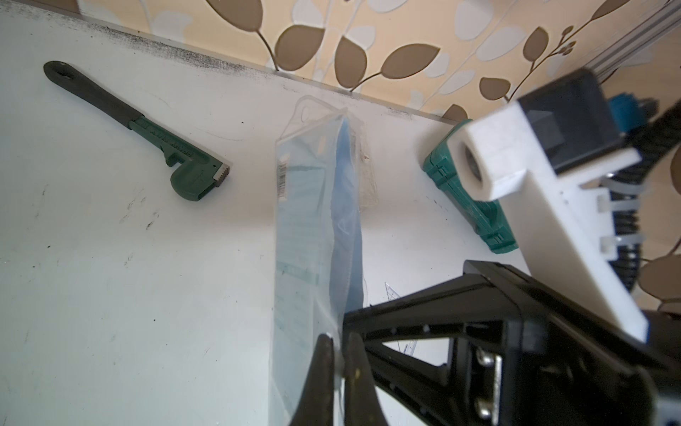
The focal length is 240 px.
Give me the range from the camera to the spot at (207, 122). Use cm. Round it. Write numbers in words.
Answer: thirty-four centimetres
How far off is the spot at (94, 340) from whoever took this picture, in cm? Round it. Write numbers in words.
Answer: twenty-two centimetres
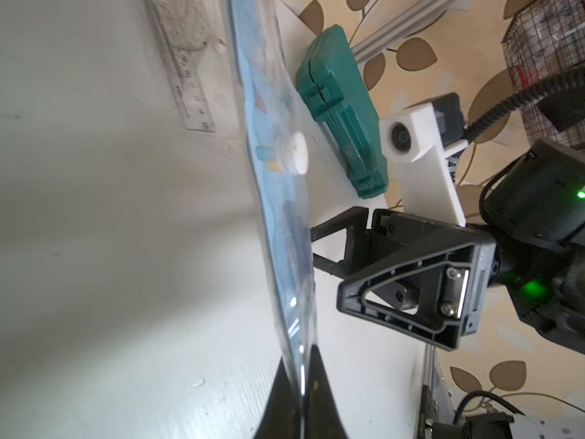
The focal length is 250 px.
Give me the range from the camera to the spot at (409, 387). Use cm. Round it. Write numbers in words.
Answer: forty-four centimetres
How far off is the spot at (416, 20) from whoever took this picture, in cm? Round it. Write numbers in words.
Answer: fifty-seven centimetres
